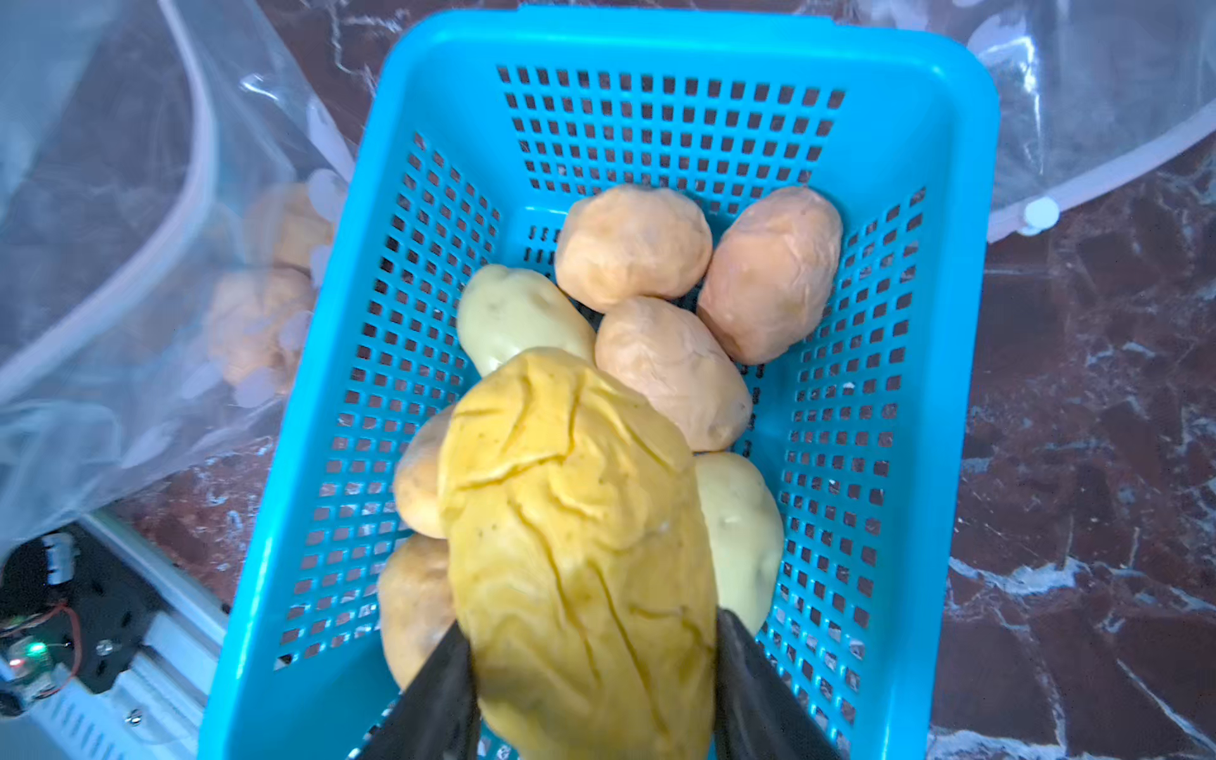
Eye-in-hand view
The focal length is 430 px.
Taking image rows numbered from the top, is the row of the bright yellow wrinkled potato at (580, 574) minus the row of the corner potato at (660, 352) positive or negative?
positive

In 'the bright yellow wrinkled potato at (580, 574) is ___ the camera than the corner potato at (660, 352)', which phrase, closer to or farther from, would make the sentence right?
closer to

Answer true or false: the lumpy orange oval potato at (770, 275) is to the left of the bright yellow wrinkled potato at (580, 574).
false

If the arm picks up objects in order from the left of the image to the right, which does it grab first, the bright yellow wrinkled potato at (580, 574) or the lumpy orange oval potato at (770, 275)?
the bright yellow wrinkled potato

